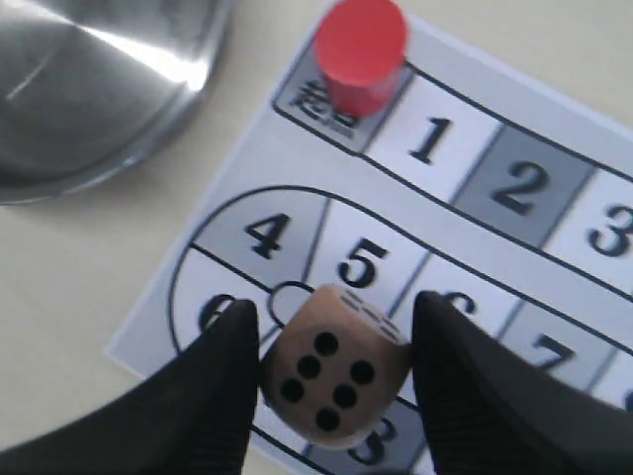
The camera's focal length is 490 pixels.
Input: Camera distance of the spot at <294, 379>, in m? Roughly is fine. Digits only.
Output: 0.08
Input: distance from camera to the spot at <312, 420>, in m? Roughly is fine. Digits only.
Output: 0.06
Input: Is the spot at <573, 42> more than 0.11m from where the picture was taken? Reply YES or NO.
Output: YES.
Input: Distance of the spot at <466, 165> from the lens, in m? Roughly is fine. Digits only.
Output: 0.23
Input: Is the spot at <57, 202> out past 0.4m from the camera? Reply YES or NO.
Output: NO.
Input: Could you estimate how far the spot at <298, 234> is from the camera, in m? Roughly is fine. Digits only.
Output: 0.23
Input: Checking: how far is the spot at <239, 438> from my camera right now, in m? Roughly is fine. Digits only.
Output: 0.06
Input: Measure how far the spot at <573, 42> and the spot at <57, 202> are from each other. (Unit: m) Roughly is fine. Digits only.
Output: 0.26
